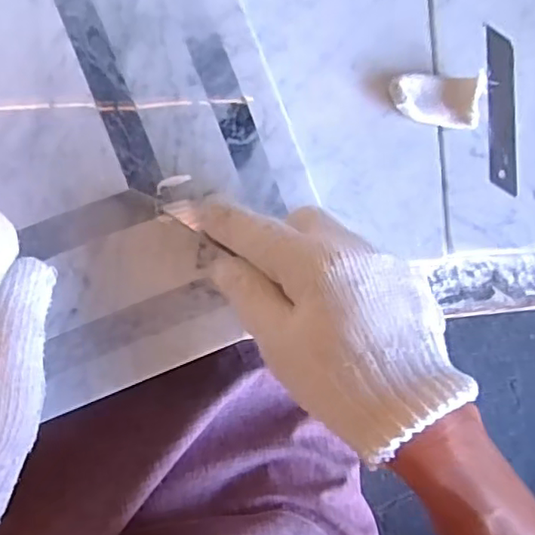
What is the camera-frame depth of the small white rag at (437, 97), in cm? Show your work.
Edges: (388, 95), (485, 93)
Actual size parallel to the image plane ≈ 5.9 cm
Apparent size = √((485 − 388)² + (95 − 93)²) = 97 px
Focal length ≈ 600 px
Distance from the camera = focal length × actual size ÷ apparent size = 600 × 5.9 ÷ 97 = 36.5 cm
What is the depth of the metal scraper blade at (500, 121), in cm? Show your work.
Edges: (499, 31), (503, 190)
Actual size parallel to the image plane ≈ 10.0 cm
Apparent size = √((503 − 499)² + (190 − 31)²) = 159 px
Distance from the camera = focal length × actual size ÷ apparent size = 600 × 10.0 ÷ 159 = 37.7 cm
